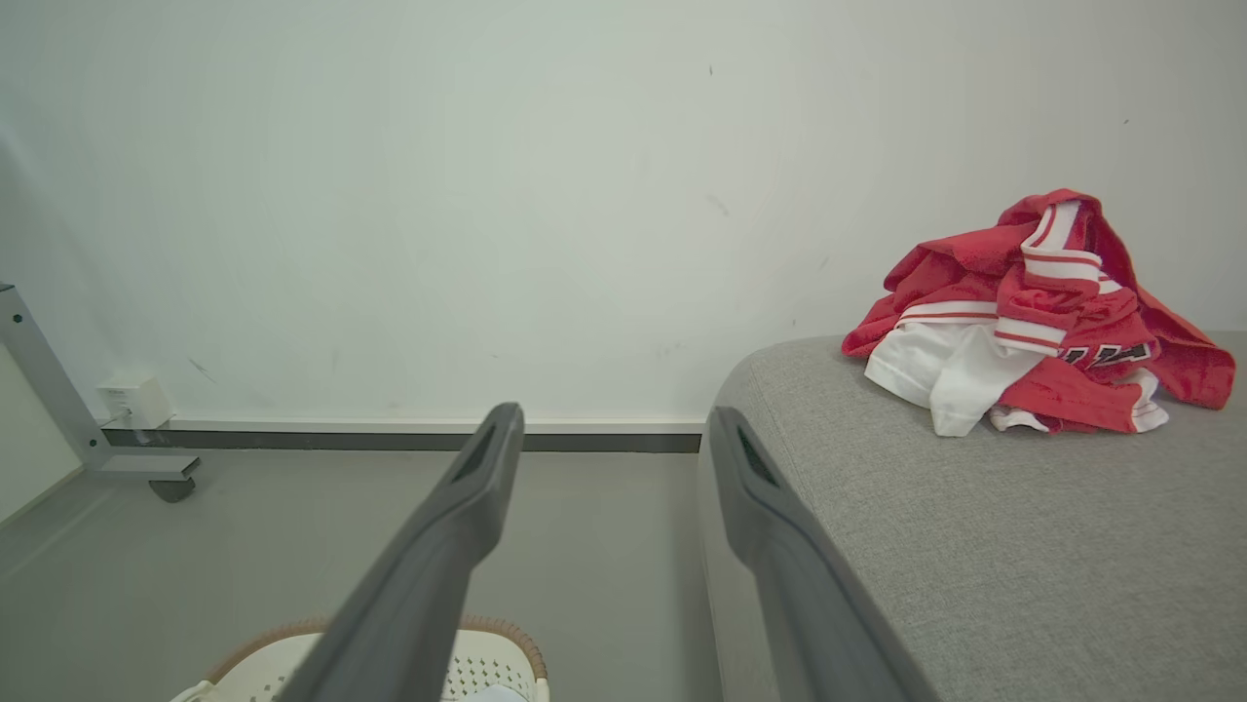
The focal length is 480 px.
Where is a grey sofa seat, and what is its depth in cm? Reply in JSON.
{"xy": [975, 565], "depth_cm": 24.1}
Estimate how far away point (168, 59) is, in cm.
59.3
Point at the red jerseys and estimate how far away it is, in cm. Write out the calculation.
Location: (1032, 312)
Endpoints: (941, 435), (1134, 271)
Size in pixels = sqrt((1134 - 941)**2 + (435 - 271)**2) = 253 px
Actual size ~ 16.0 cm
Depth = focal length * actual size / size in pixels = 480 * 16.0 / 253 = 30.4 cm
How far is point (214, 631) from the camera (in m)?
0.590
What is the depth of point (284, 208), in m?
0.689
